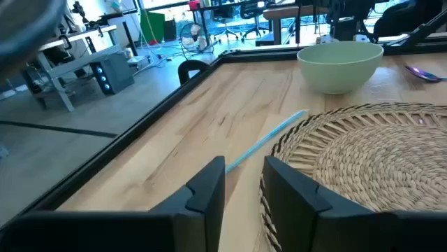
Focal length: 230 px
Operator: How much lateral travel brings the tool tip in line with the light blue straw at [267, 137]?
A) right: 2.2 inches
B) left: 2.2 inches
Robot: A
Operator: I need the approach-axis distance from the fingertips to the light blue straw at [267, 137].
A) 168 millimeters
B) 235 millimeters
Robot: B
